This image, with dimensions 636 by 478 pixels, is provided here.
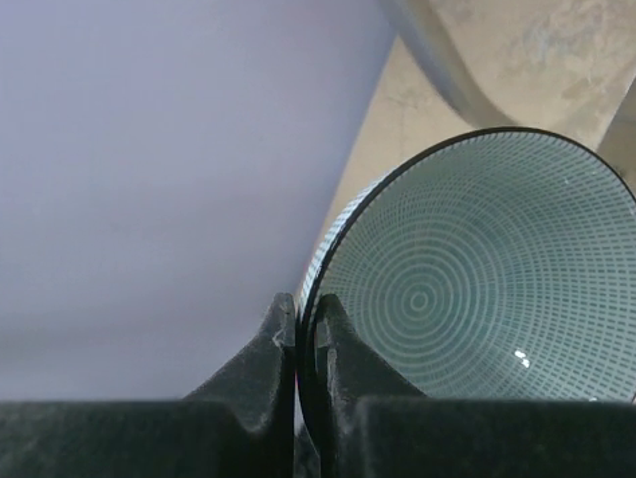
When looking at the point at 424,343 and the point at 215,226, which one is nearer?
the point at 424,343

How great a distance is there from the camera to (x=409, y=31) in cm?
18.7

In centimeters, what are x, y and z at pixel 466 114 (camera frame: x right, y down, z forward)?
(5.8, -4.9, 20.9)

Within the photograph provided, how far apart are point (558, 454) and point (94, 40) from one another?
0.580m

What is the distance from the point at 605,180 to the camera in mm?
151

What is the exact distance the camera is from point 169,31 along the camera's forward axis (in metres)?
0.537

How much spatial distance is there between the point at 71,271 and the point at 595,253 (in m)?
0.571

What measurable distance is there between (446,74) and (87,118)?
1.494 feet

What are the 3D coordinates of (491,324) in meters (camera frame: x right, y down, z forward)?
(0.059, 0.029, 0.179)

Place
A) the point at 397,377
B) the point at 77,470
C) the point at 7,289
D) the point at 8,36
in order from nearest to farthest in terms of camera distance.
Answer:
the point at 77,470 < the point at 397,377 < the point at 8,36 < the point at 7,289

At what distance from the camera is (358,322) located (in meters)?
0.161

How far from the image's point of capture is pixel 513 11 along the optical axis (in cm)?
41.4

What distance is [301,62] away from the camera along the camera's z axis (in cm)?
58.9

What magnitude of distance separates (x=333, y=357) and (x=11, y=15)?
0.542 meters

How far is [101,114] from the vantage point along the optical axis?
54.6 cm

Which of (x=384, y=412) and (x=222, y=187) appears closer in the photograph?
(x=384, y=412)

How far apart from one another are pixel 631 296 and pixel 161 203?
1.712 feet

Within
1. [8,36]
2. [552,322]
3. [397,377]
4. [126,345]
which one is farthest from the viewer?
[126,345]

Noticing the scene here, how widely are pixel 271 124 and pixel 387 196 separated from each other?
477mm

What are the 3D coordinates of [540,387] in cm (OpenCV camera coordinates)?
(7.3, 4.9, 17.2)

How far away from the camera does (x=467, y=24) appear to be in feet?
1.525

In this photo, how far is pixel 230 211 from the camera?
0.629m

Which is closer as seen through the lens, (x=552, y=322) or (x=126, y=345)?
(x=552, y=322)
